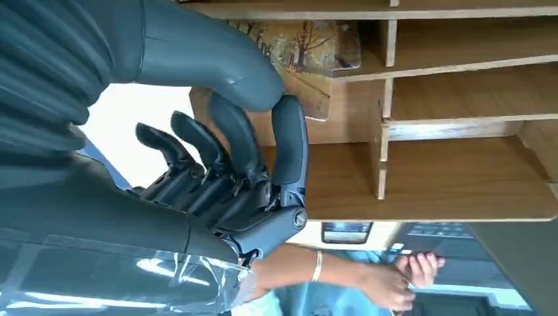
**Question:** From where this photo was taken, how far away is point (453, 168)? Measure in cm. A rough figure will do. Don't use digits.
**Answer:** twenty centimetres

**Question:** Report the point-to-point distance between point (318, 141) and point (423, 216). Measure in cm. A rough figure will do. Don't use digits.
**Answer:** ten centimetres

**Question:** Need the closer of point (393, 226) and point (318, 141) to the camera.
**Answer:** point (318, 141)

